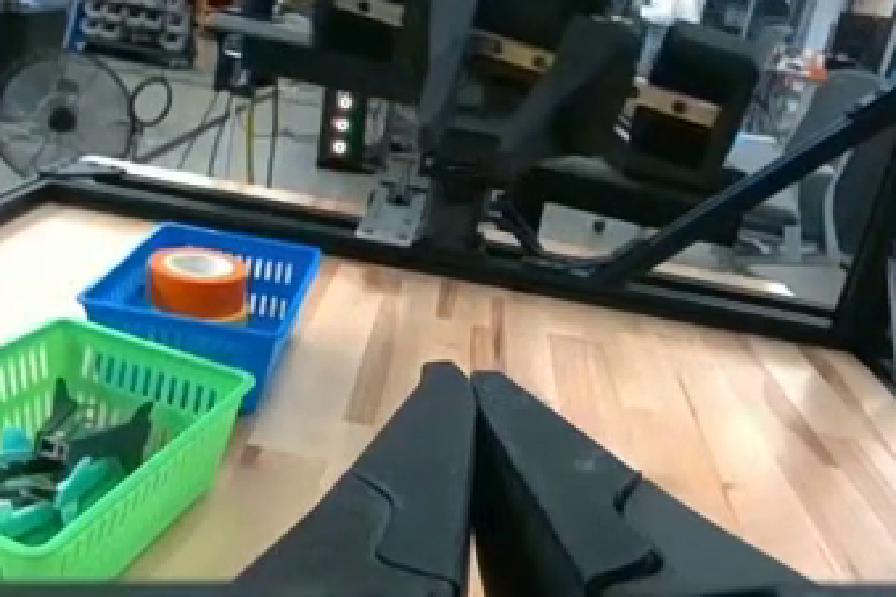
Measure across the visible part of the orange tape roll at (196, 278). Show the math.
Actual size ≈ 5.9 cm
Edge pixels: (149, 283), (247, 283)
Size in pixels = 247 - 149 = 98 px
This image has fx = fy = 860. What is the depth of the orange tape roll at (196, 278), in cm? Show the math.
Distance from the camera = focal length · actual size / size in pixels = 860 · 5.9 / 98 = 51.8 cm
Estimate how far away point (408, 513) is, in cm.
6.8
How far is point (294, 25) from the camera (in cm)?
117.1
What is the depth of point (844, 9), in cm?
384.8
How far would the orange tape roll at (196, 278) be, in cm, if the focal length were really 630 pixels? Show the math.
Distance from the camera = focal length · actual size / size in pixels = 630 · 5.9 / 98 = 37.9 cm
